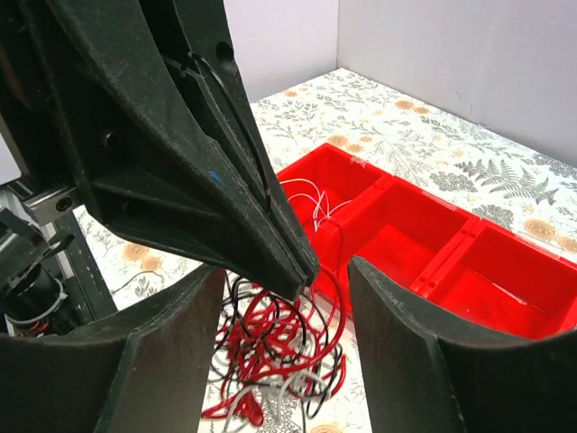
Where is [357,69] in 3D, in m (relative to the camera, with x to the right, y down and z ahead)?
(0.172, -0.377, 0.885)

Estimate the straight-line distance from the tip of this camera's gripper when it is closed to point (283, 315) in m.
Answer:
0.275

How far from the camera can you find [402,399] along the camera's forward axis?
0.079 m

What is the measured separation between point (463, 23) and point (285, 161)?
0.401 meters

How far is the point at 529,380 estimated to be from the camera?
4.3 centimetres

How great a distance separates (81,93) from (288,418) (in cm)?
34.1

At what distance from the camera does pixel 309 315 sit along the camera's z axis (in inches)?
16.38

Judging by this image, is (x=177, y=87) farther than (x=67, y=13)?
Yes

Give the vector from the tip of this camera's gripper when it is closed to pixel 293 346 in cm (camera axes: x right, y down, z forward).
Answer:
(0.6, 11.9, 23.7)

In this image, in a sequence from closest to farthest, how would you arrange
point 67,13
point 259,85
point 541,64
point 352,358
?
point 67,13
point 352,358
point 541,64
point 259,85

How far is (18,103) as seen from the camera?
10.6 cm

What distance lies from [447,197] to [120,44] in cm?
54.9

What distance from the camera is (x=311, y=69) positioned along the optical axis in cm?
90.5

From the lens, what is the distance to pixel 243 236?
0.116 meters

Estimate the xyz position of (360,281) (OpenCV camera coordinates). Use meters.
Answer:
(0.025, 0.022, 0.125)

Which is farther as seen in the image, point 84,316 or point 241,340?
point 84,316

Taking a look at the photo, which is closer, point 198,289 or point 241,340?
point 198,289

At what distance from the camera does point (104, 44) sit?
83mm

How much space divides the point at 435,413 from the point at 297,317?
0.350 metres

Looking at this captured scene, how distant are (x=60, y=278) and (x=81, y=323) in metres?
0.086

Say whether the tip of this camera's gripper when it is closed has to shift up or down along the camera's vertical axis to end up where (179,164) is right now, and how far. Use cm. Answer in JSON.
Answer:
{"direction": "up", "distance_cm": 3.5}

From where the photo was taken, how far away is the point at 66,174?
129 mm

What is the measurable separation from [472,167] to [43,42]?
2.092ft

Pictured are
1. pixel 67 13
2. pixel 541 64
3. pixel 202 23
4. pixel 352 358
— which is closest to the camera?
pixel 67 13

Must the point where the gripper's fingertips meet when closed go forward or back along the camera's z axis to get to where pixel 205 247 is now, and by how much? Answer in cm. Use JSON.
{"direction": "back", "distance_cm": 1.8}

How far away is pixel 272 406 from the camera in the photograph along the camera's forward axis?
35.4cm

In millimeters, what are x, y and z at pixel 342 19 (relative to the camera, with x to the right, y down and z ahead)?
(128, -484, 846)
